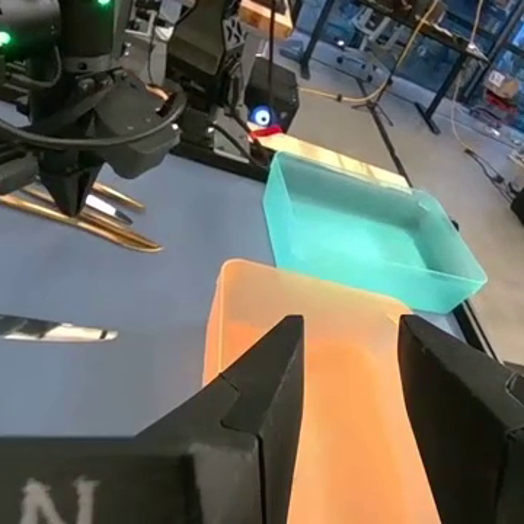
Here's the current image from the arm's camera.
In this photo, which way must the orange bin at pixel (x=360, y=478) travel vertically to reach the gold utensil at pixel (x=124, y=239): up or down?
up
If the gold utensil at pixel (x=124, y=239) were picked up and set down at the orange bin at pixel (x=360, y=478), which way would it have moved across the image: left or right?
right
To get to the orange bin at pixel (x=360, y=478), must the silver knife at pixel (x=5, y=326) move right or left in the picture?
right
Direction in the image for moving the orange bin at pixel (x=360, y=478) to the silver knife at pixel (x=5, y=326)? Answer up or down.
up
